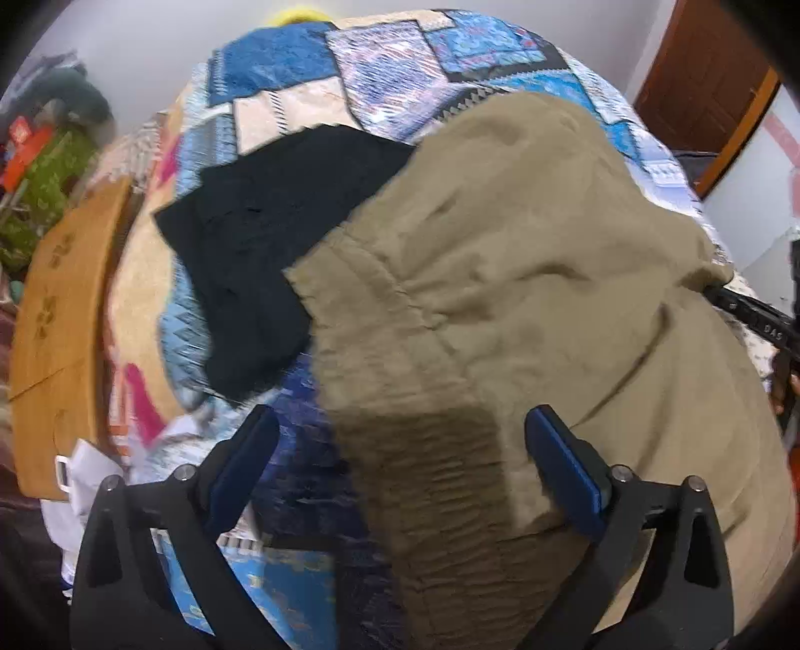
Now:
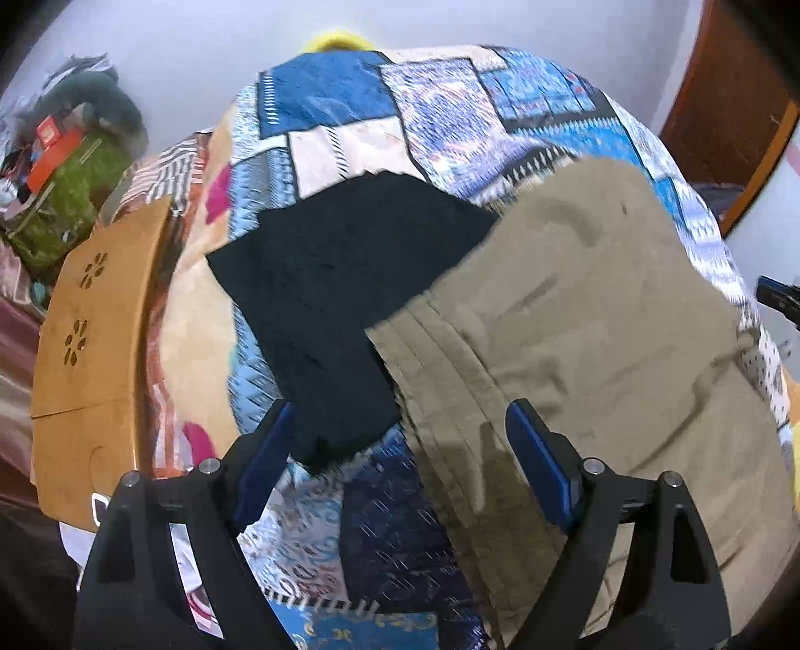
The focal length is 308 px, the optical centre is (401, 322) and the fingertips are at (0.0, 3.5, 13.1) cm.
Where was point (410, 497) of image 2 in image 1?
[308, 418]
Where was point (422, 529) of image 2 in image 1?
[311, 448]
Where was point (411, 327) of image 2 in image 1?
[328, 259]
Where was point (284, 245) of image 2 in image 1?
[219, 196]
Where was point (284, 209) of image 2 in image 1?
[223, 166]
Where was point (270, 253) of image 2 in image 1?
[206, 204]
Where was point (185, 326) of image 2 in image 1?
[131, 280]
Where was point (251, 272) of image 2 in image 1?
[190, 224]
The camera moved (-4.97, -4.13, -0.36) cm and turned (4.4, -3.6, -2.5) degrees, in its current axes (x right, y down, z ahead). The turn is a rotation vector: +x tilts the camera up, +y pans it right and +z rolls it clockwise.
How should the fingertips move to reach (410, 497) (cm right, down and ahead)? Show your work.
Match in image 1: (308, 418)
Lens distortion: too large to triangulate
Depth by eye ≈ 15.9 cm
Right of the camera ≈ 0.5 cm
Down from the camera ≈ 10.2 cm
Offset = (right, down, depth) - fingertips = (0.5, 10.2, 15.9) - (0.0, 3.5, 13.1) = (0.5, 6.7, 2.8) cm
Between the fingers? no
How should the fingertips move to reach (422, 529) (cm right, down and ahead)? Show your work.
Match in image 1: (311, 448)
Lens distortion: too large to triangulate
Depth by eye ≈ 13.9 cm
Right of the camera ≈ 1.1 cm
Down from the camera ≈ 11.2 cm
Offset = (right, down, depth) - fingertips = (1.1, 11.2, 13.9) - (0.0, 3.5, 13.1) = (1.1, 7.7, 0.8) cm
Between the fingers? no
